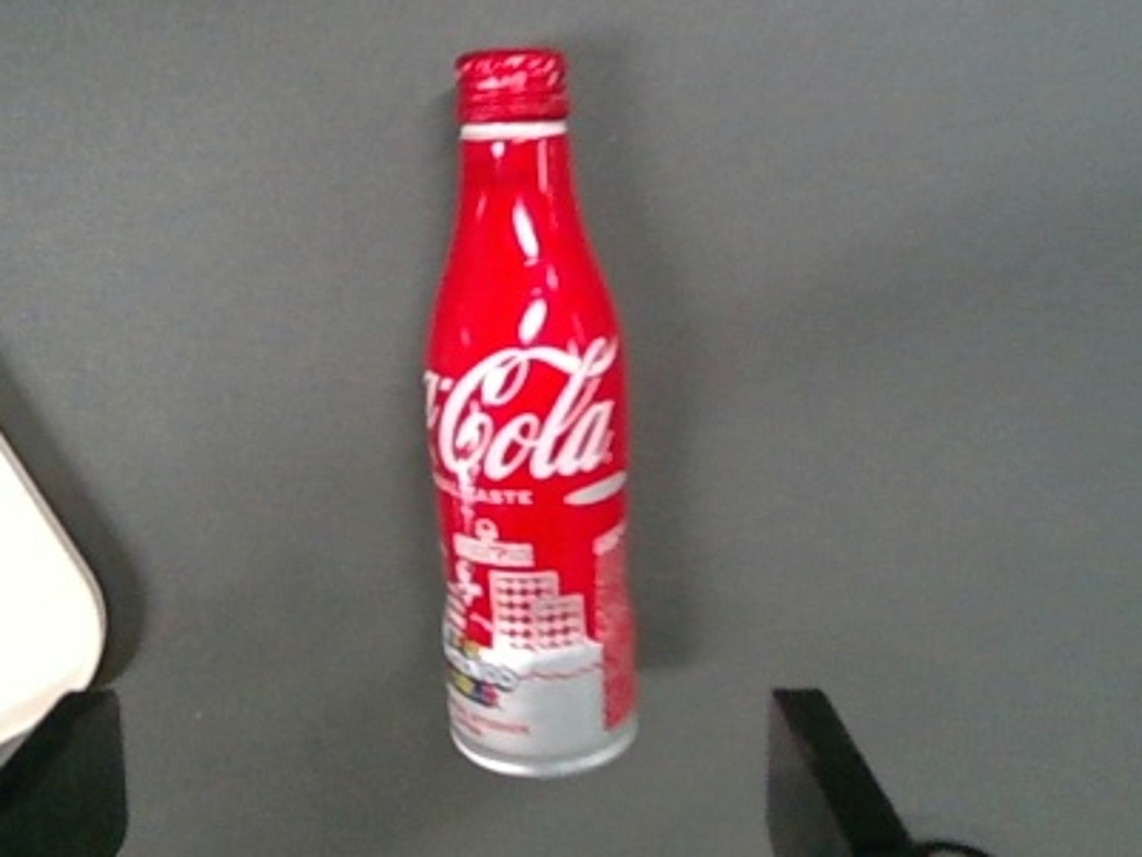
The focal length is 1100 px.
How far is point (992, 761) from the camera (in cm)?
33.8
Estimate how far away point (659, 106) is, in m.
0.300
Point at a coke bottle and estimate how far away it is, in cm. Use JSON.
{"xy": [525, 354], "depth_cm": 26.5}
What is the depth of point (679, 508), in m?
0.323
